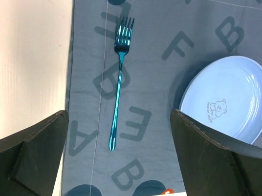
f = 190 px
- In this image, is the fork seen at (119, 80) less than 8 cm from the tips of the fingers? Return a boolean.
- false
